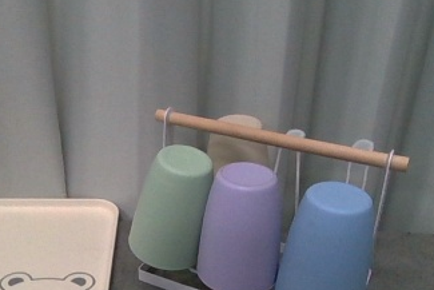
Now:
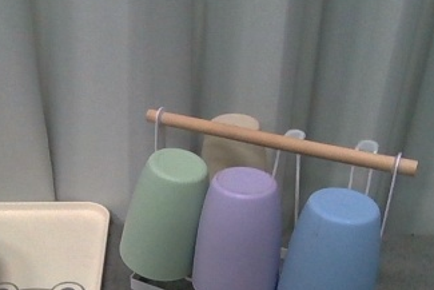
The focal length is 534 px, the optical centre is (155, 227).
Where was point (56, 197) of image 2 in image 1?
[68, 193]
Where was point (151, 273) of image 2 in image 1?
[158, 262]
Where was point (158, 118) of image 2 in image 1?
[166, 117]
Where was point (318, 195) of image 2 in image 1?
[315, 188]
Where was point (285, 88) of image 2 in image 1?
[287, 91]
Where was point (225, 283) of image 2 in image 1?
[227, 271]
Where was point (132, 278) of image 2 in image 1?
[140, 269]
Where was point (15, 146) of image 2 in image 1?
[29, 144]
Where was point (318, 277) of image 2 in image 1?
[315, 264]
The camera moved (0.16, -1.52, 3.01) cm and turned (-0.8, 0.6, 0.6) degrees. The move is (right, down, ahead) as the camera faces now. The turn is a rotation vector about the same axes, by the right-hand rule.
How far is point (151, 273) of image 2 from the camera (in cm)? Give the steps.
Same point in image 1: (158, 262)
Lens distortion: small
With the camera's turn undone = (158, 262) rotated by (0.8, -0.6, -0.6) degrees = (153, 255)
Disparity in y = 255 - 273 = -18 px
Pixels from centre = 255 - 227 = 28 px
Depth = (focal length * move down - pixels from centre * move ahead) / disparity = (534 * (-1.52) - 28 * 3.01) / (-18) = (-811.68 - 84.28) / (-18) = -895.96 / (-18) = 49.8 cm
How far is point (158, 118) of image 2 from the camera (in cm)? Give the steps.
Same point in image 1: (166, 117)
Lens distortion: small
With the camera's turn undone = (166, 117) rotated by (0.8, -0.6, -0.6) degrees = (159, 109)
Disparity in y = 109 - 118 = -9 px, too small to triangulate
Estimated depth: about 52.8 cm
